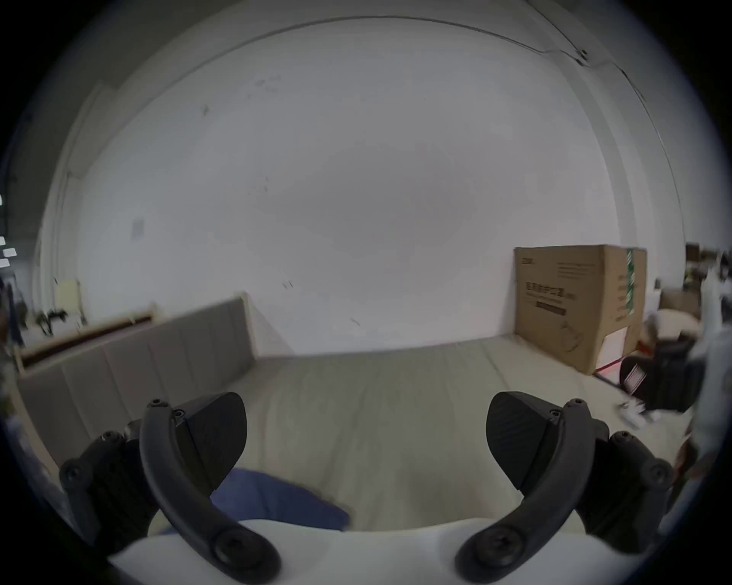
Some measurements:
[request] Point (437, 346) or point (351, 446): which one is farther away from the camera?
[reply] point (437, 346)
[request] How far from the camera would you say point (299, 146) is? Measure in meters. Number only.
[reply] 0.966
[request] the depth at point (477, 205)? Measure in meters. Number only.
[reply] 1.000
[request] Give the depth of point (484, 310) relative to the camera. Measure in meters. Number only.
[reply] 1.082
